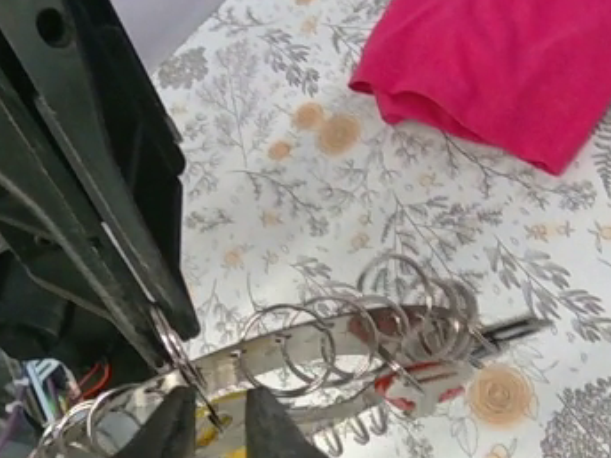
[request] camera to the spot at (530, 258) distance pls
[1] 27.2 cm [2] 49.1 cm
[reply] 2
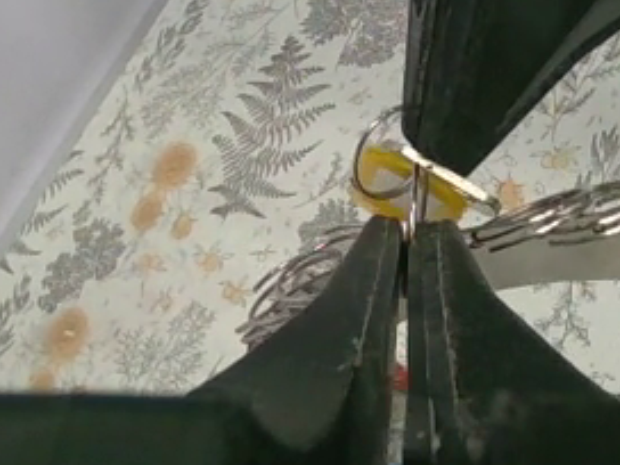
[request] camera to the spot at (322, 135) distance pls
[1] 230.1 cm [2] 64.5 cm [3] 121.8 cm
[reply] 2
